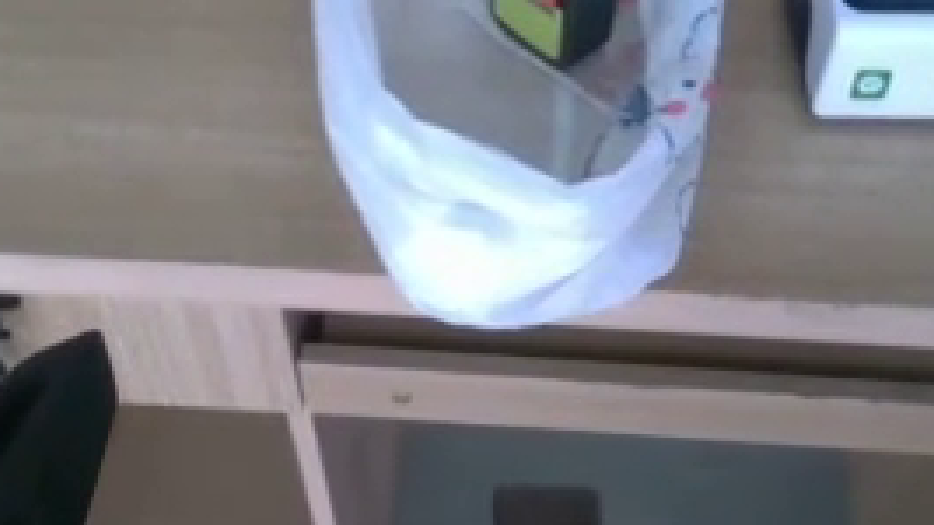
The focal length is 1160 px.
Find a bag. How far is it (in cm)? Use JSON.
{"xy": [519, 166], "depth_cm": 42.6}
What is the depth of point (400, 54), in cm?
58.6
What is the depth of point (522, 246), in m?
0.446
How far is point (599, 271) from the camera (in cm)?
47.2
